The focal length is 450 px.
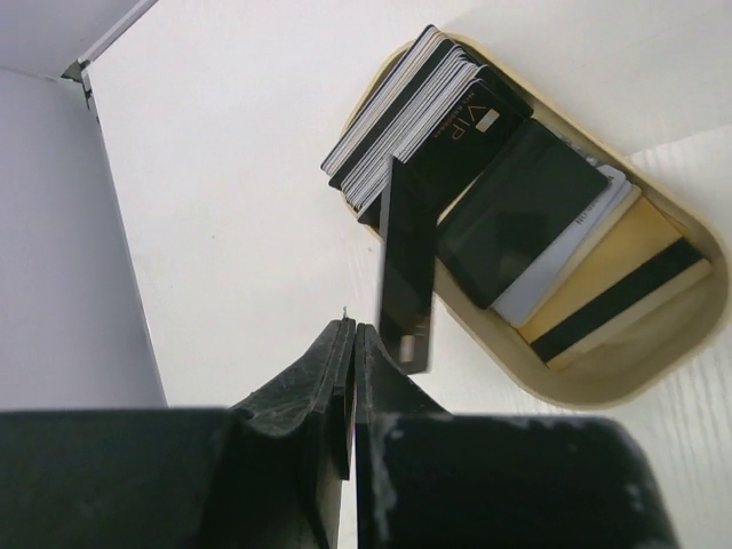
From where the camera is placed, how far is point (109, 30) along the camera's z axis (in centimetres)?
40.4

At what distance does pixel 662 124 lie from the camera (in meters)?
0.201

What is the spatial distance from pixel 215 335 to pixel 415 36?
0.911 ft

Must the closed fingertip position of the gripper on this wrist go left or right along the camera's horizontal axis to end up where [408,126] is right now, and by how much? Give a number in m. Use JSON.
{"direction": "right", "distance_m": 0.022}

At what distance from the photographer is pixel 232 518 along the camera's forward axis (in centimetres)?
3.6

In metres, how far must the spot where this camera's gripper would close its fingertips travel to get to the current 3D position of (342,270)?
0.157

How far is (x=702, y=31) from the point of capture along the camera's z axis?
0.623ft

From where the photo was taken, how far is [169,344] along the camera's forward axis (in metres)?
0.420

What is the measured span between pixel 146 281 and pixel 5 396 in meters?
0.148

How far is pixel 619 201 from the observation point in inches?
7.78

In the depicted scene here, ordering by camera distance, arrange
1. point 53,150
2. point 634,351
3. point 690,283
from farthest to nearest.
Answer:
point 53,150 > point 634,351 > point 690,283

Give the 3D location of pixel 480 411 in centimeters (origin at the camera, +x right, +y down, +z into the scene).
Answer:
(6.5, 7.8, 26.5)

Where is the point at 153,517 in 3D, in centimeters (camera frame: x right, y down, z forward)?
(-1.4, 1.6, 2.9)

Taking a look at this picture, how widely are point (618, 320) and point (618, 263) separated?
0.027 meters

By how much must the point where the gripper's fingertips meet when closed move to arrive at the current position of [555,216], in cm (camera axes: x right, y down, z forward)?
(9.2, -4.6, 6.1)

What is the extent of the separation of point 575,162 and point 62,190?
479 mm

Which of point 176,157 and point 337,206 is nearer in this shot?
point 337,206

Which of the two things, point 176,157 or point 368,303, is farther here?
point 176,157

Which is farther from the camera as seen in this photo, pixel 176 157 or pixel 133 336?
pixel 133 336

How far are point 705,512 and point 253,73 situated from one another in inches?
14.76

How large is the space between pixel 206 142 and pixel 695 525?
15.58 inches

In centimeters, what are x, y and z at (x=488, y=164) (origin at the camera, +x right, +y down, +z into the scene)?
(6.1, -5.9, 23.1)

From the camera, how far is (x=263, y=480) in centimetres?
4.5

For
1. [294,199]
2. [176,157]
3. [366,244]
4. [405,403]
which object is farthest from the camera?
[176,157]

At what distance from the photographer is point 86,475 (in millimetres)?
31

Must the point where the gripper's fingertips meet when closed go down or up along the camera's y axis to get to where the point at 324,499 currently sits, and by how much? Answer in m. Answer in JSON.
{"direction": "down", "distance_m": 0.017}

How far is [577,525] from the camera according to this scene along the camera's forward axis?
2.9 cm
